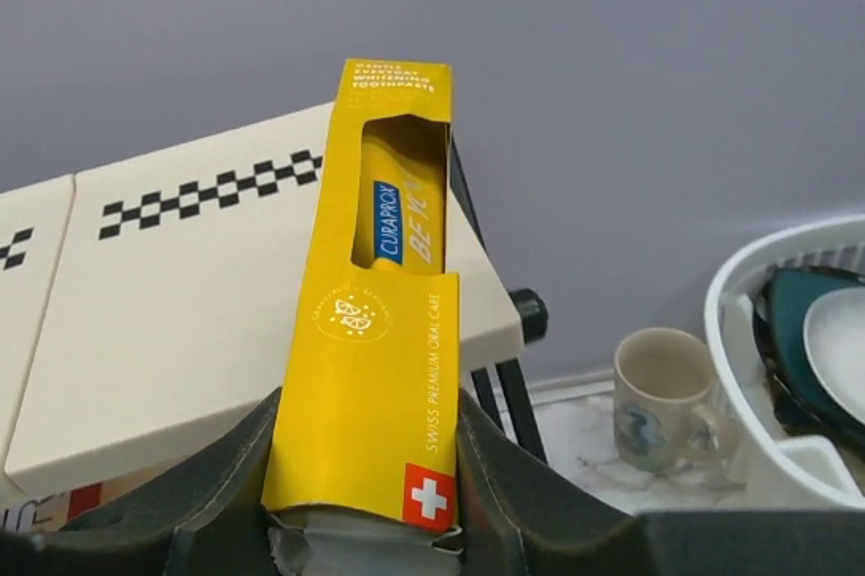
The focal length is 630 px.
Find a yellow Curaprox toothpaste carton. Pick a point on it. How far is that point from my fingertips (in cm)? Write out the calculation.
Where the fingertips would meet: pixel (375, 401), depth ≈ 14.9 cm
Yellow Curaprox toothpaste carton: pixel (360, 490), depth ≈ 10.9 cm
Ahead = object depth − fingertip depth = 10.9 − 14.9 = -4.0 cm
Right of the fingertips ≈ -0.1 cm
Down from the fingertips ≈ 1.1 cm
Distance = √(ahead² + right² + down²) = √((-4.0)² + (-0.1)² + 1.1²) = 4.1 cm
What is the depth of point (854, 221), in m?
0.650
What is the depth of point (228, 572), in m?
0.080
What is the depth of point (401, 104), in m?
0.183
